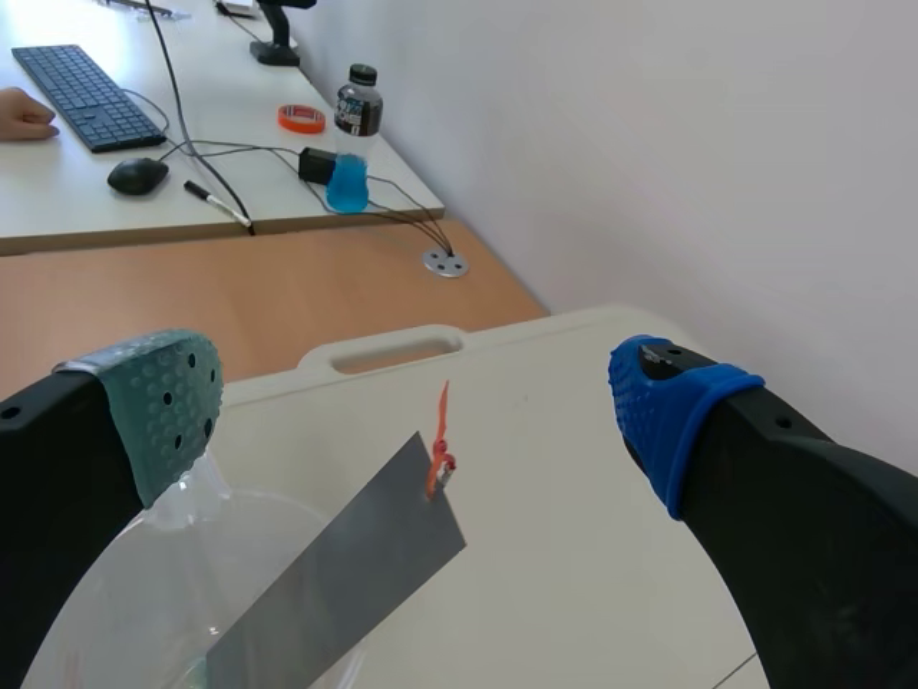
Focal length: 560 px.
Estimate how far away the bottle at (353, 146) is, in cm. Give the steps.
True size ≈ 22.4 cm
Edges: (343, 212), (366, 64)
Apparent size = √((366 - 343)² + (212 - 64)²) = 150 px
Distance from the camera = focal length × true size / apparent size = 560 × 22.4 / 150 = 83.6 cm
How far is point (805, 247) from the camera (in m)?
0.542
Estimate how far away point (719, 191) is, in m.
0.602
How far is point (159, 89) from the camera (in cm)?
105.5
